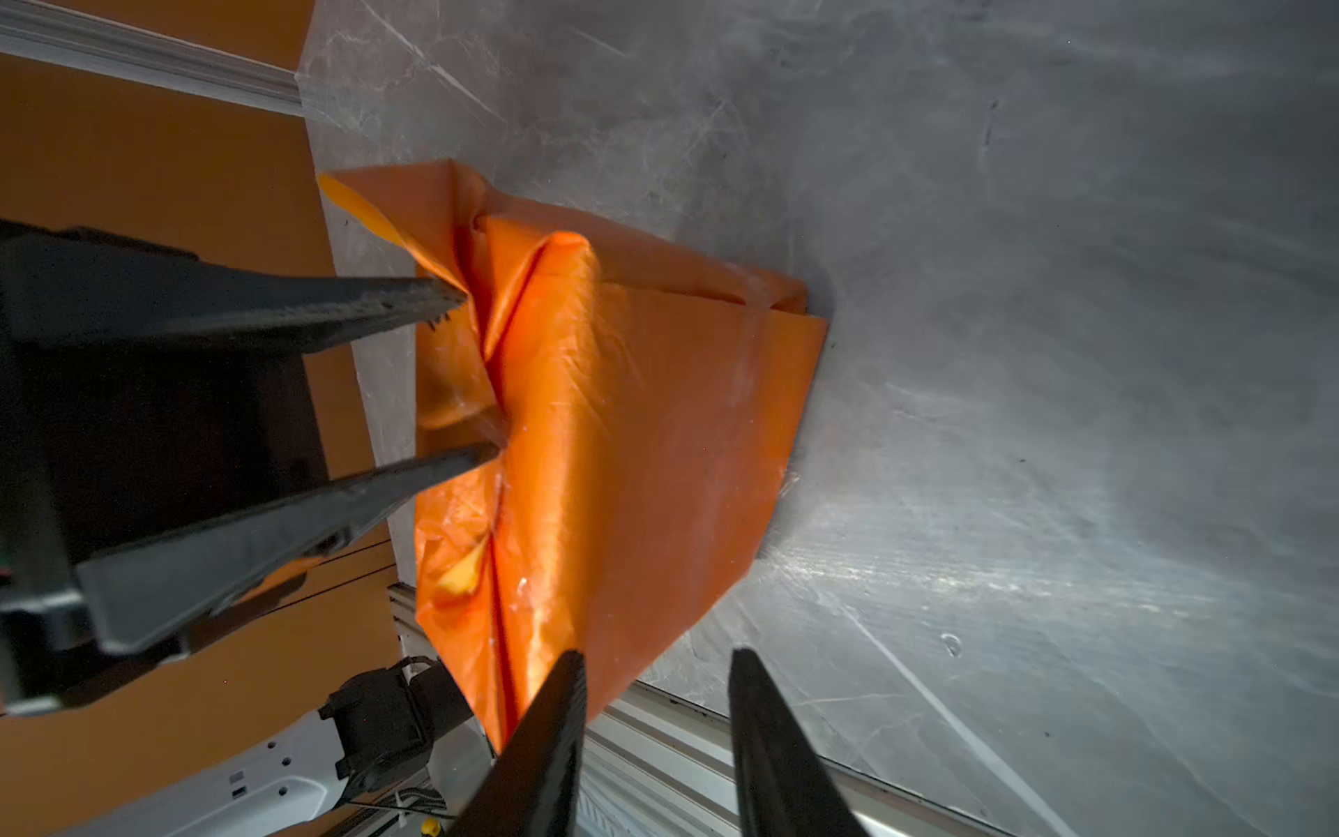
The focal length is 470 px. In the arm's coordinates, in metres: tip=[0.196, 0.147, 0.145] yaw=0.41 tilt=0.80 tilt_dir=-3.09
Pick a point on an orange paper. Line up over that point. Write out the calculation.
Orange paper: at (625, 356)
Spot straight below the gripper: (891, 489)
Error right in the picture ≈ -0.032 m
Error up in the picture ≈ 0.056 m
Picture right, in the arm's axes = (cos(yaw), sin(yaw)) = (cos(0.41), sin(0.41)) = (0.917, 0.399)
Picture up, in the arm's axes = (-sin(yaw), cos(yaw)) = (-0.399, 0.917)
Move = error right · picture right + error up · picture up = -0.032 · (0.917, 0.399) + 0.056 · (-0.399, 0.917) = (-0.052, 0.039) m
Goal = tip + move = (0.196, 0.147) + (-0.052, 0.039) = (0.144, 0.186) m
Distance to move = √((-0.052)² + 0.039²) = 0.065 m
Lined up to begin with (within 0.02 m)? 0.065 ≥ 0.02, so no
